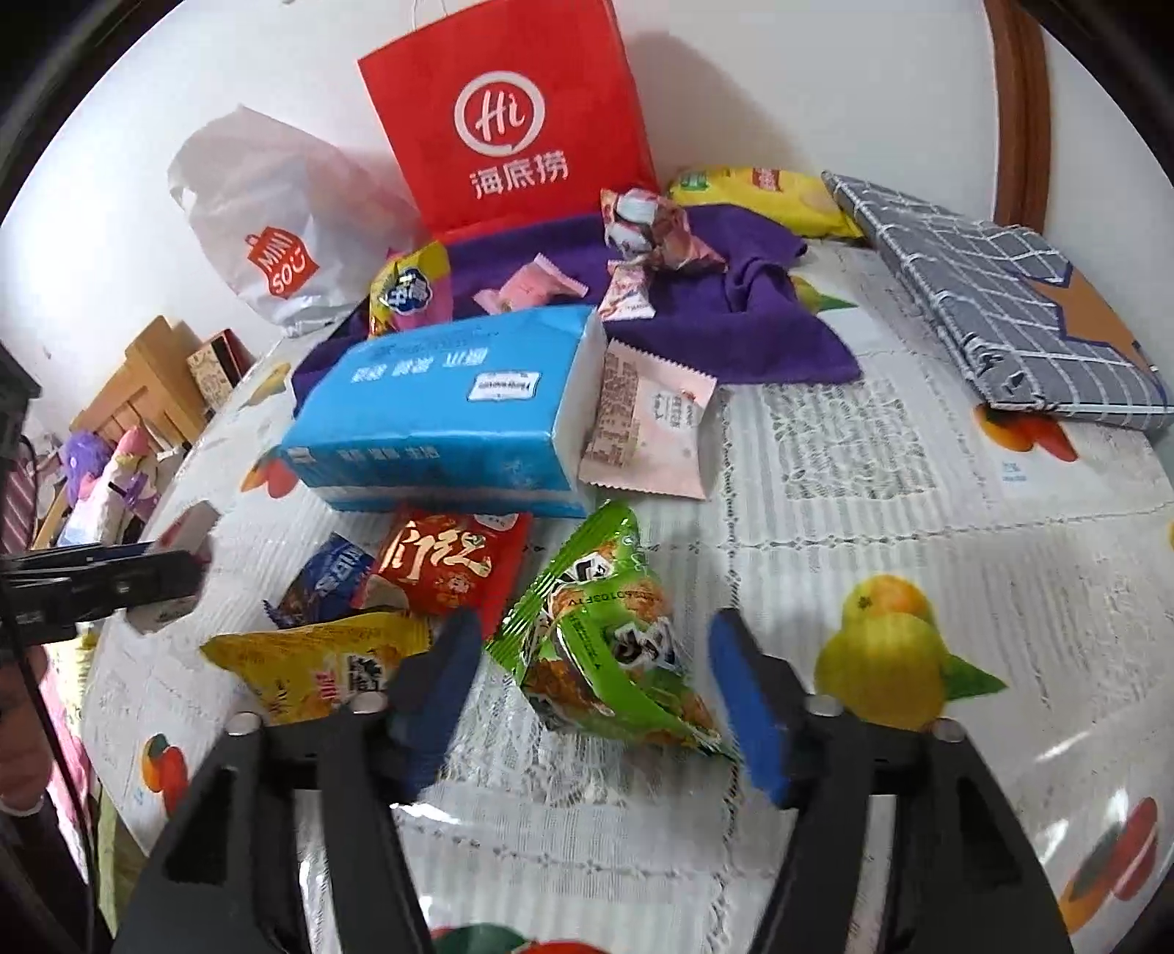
With the gripper opened to 5.7 centimeters, will the pale pink packet near x=650, y=426 fit between the fingers? (yes/no)
Yes.

Which sits further from the lens, the pale pink packet near x=650, y=426 or the green snack bag near x=610, y=646? Reply in plain English.
Of the green snack bag near x=610, y=646 and the pale pink packet near x=650, y=426, the camera is farther from the pale pink packet.

If you stretched a string from the green snack bag near x=610, y=646 straight to the blue wrapper near x=331, y=580, how long would it be? Reply in plain English.
The 3D distance between the green snack bag near x=610, y=646 and the blue wrapper near x=331, y=580 comes to 14.1 centimeters.

